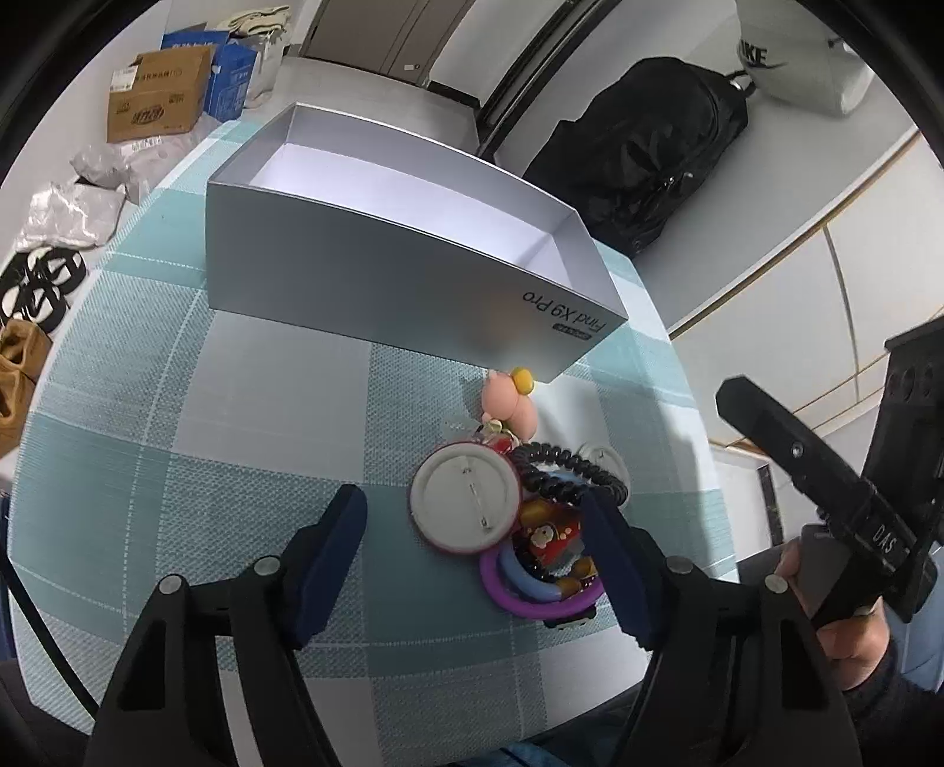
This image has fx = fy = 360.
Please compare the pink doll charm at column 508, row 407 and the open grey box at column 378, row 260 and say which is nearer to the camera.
The open grey box.
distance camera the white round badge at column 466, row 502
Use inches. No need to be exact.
5 in.
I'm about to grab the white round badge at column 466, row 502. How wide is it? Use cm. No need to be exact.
4 cm.
